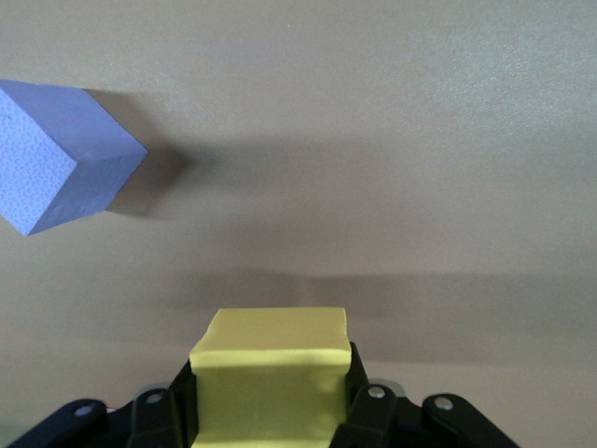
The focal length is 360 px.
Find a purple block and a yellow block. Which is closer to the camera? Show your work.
Purple block: at (67, 158), depth ≈ 18.3 cm
Yellow block: at (270, 366), depth ≈ 12.2 cm
Comparison: 12.2 < 18.3
Closer to the camera: yellow block
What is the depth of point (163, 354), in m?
0.282
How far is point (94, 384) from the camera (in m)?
0.305
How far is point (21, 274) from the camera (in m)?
0.287
